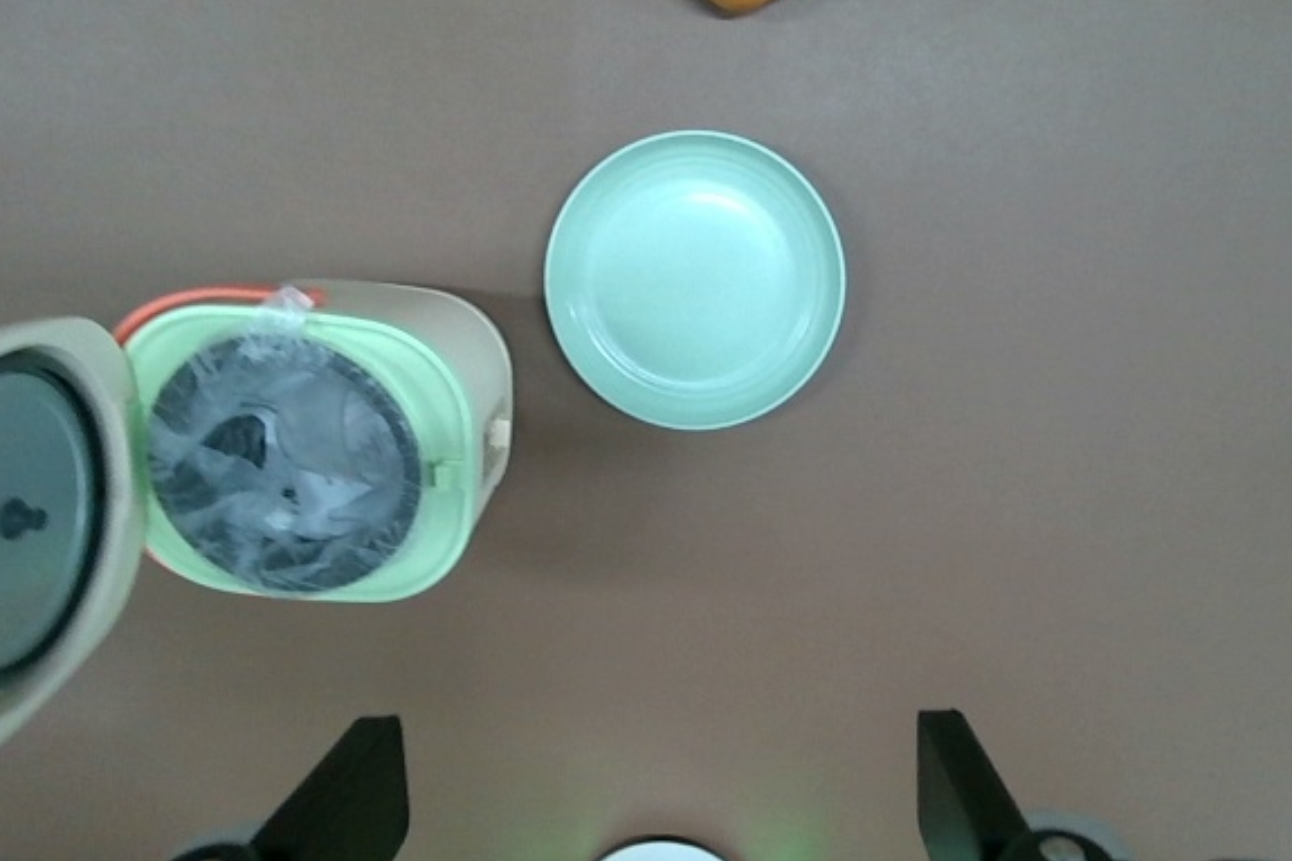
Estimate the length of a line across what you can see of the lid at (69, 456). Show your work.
Real size ≈ 16.7 cm
Endpoints: (69, 320), (69, 675)
Size in the image = 675 - 320 = 355 px
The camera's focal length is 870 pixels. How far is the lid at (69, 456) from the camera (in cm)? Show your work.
Distance from the camera = focal length · real size / size in the image = 870 · 16.7 / 355 = 40.9 cm
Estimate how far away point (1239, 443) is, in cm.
64.1
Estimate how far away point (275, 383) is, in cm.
42.6
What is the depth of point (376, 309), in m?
0.47
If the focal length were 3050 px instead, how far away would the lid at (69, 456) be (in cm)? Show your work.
Distance from the camera = focal length · real size / size in the image = 3050 · 16.7 / 355 = 143.5 cm
